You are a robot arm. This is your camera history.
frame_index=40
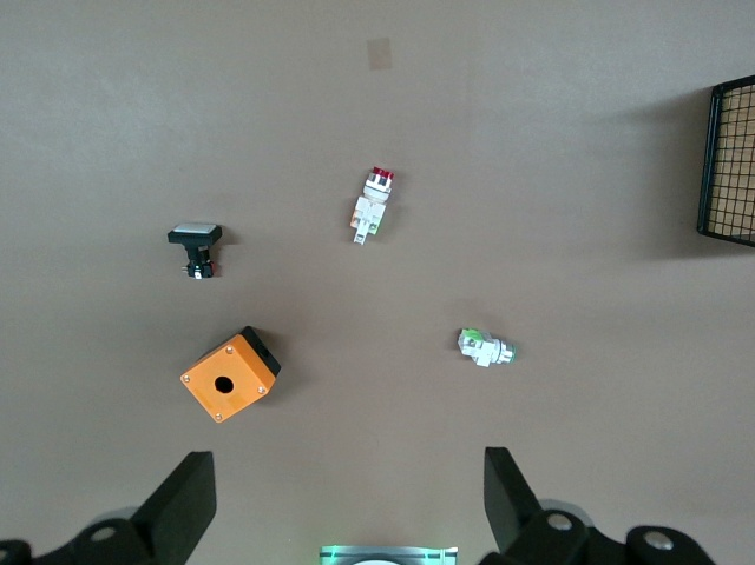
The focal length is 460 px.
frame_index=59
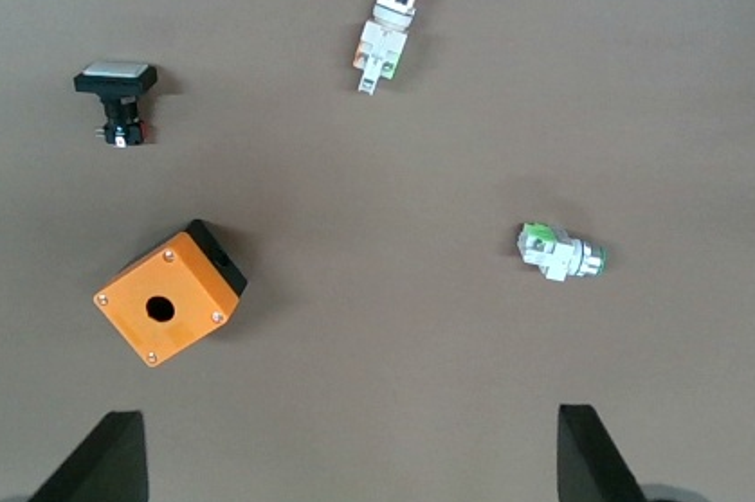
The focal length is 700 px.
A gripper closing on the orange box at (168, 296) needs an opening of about 9.5 centimetres.
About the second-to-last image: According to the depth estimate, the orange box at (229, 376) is 51.3 centimetres from the camera.
